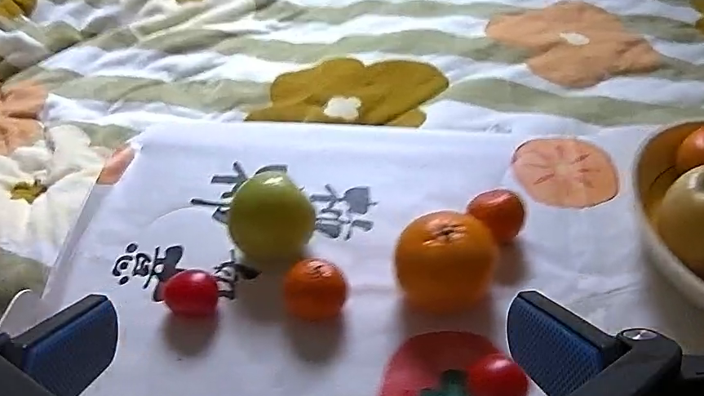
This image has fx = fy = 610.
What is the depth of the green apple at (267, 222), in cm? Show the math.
Real size ≈ 5.1 cm
Opposite edges: (240, 248), (301, 192)
Size in the image = √((301 - 240)² + (248 - 192)²) = 83 px
Depth = focal length · real size / size in the image = 610 · 5.1 / 83 = 37.5 cm
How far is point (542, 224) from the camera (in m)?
0.39
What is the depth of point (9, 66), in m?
1.03
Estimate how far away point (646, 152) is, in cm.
38.7
